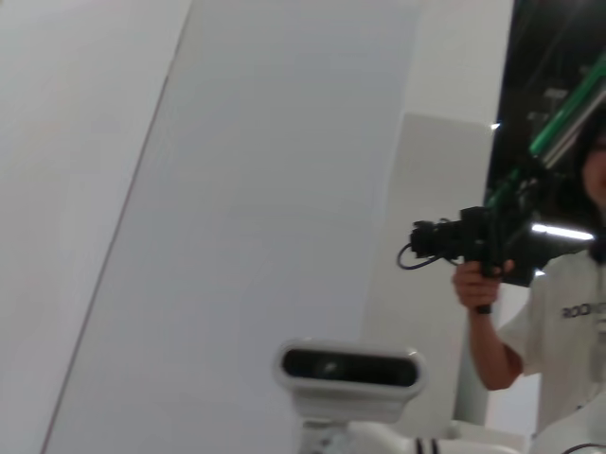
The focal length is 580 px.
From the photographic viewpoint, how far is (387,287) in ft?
6.71

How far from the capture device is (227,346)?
0.84m

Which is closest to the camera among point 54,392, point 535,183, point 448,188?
point 54,392

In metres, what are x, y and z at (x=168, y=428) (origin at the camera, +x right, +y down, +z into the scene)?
(-0.179, 0.278, 0.807)

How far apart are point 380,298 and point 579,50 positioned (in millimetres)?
3917

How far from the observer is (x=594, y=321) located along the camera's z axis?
1058 millimetres

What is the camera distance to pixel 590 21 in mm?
4511

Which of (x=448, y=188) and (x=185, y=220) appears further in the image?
(x=448, y=188)

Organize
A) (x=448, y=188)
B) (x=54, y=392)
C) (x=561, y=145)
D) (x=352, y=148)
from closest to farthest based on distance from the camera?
1. (x=54, y=392)
2. (x=352, y=148)
3. (x=448, y=188)
4. (x=561, y=145)

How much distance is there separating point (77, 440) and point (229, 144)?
1.619 feet

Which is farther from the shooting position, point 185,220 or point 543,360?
point 543,360

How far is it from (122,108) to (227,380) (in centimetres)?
42.5

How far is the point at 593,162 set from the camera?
1.14 metres

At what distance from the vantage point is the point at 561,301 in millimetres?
1138

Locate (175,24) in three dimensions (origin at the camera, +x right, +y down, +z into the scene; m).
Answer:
(-0.206, -0.350, 0.988)

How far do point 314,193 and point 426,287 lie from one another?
47.87 inches

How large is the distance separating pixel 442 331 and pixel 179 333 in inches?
51.15

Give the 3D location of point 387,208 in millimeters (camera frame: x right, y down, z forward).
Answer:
(343, -80, 2179)

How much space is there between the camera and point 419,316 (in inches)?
78.12

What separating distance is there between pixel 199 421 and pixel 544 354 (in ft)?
2.32

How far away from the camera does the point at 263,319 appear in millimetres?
854

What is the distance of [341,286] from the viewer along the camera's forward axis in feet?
2.86

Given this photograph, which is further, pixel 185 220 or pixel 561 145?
pixel 561 145
